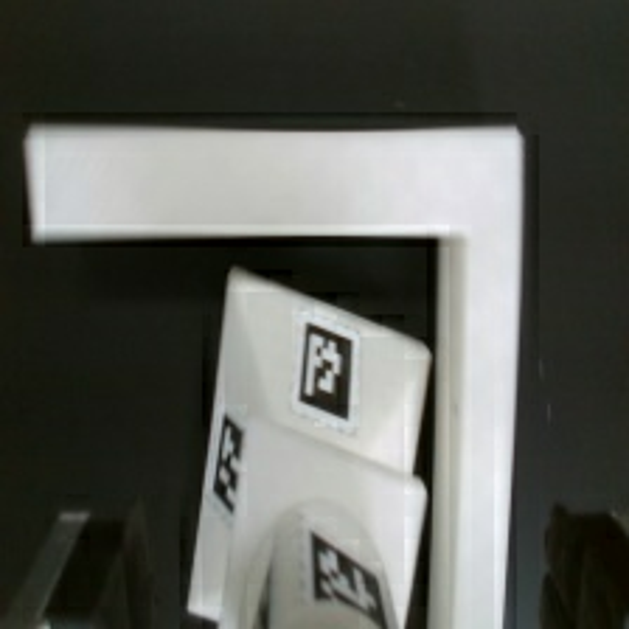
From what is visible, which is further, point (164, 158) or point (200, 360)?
point (200, 360)

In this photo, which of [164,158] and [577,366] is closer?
[164,158]

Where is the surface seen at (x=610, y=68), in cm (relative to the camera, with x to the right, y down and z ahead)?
(12.5, -5.8, 19.1)

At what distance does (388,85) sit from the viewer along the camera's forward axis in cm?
18.6

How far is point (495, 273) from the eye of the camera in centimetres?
16.7

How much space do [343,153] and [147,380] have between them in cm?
10.2

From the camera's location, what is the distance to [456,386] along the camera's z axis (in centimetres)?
17.4

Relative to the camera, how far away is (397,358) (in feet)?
0.51

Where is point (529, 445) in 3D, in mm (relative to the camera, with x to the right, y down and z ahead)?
(97, 35, 205)

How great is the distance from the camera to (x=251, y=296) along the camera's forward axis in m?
0.16

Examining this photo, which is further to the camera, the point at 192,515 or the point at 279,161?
the point at 192,515

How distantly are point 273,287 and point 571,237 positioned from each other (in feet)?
0.44

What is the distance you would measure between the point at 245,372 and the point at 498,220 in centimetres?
9.9

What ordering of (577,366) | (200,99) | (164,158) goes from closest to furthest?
(164,158) → (200,99) → (577,366)

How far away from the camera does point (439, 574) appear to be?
0.19 meters

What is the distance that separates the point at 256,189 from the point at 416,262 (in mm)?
74

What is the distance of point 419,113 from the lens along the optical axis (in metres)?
0.19

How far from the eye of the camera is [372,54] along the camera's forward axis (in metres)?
0.18

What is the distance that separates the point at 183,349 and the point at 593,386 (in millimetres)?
185

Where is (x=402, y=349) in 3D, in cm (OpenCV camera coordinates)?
(3.0, 0.8, 15.7)

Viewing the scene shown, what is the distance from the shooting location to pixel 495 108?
0.622ft

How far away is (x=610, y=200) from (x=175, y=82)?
0.19m

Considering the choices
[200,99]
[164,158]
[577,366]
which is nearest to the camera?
[164,158]
